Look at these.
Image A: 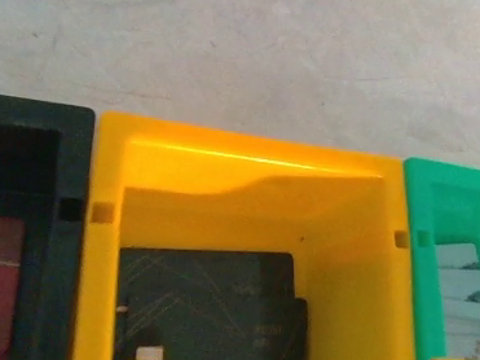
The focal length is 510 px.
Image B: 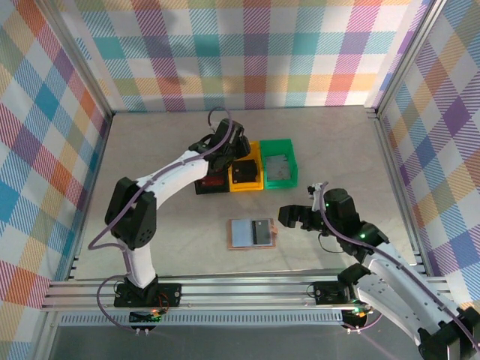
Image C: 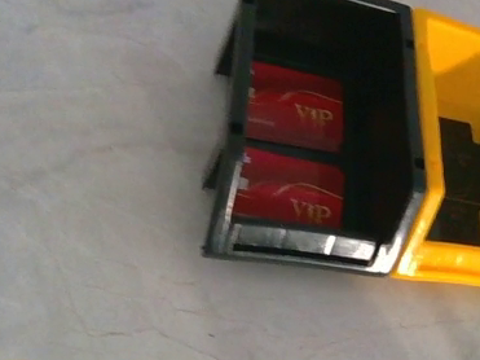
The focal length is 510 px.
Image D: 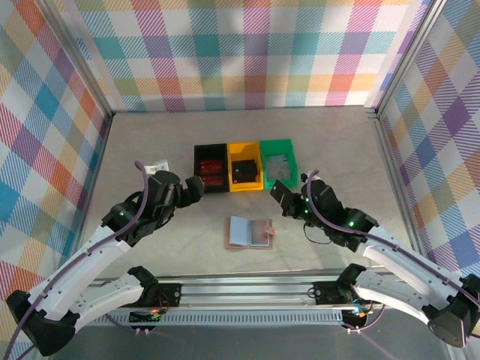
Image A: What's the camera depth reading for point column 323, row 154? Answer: 196 mm
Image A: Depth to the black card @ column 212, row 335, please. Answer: 232 mm
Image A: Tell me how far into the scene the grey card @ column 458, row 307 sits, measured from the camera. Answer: 276 mm
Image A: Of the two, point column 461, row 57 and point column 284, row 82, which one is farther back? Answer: point column 461, row 57
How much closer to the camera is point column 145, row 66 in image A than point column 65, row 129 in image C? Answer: 64 mm
